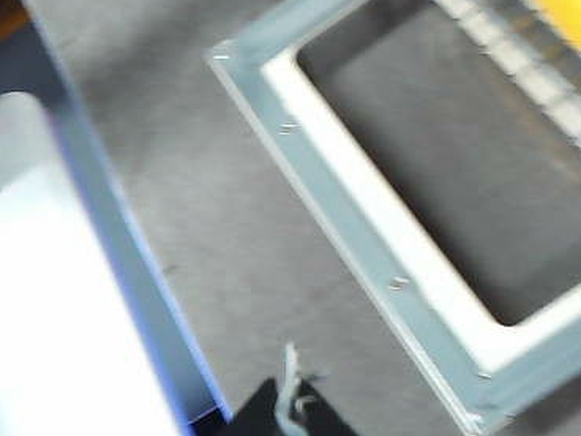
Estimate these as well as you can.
Let me know the depth of the surface at [403, 395]. Tell me briefly. -> From the lens, the surface at [403, 395] is about 0.377 metres away.
please estimate depth for the surface at [427, 323]
Tell me briefly. -> The z-distance from the camera to the surface at [427, 323] is 0.388 metres.
Distance of the surface at [406, 274] from the lens? Tell me briefly. -> Measured from the camera, the surface at [406, 274] is 0.403 metres away.
What's the depth of the surface at [482, 428] in this frame? Tell me briefly. -> The surface at [482, 428] has a depth from the camera of 0.360 metres.
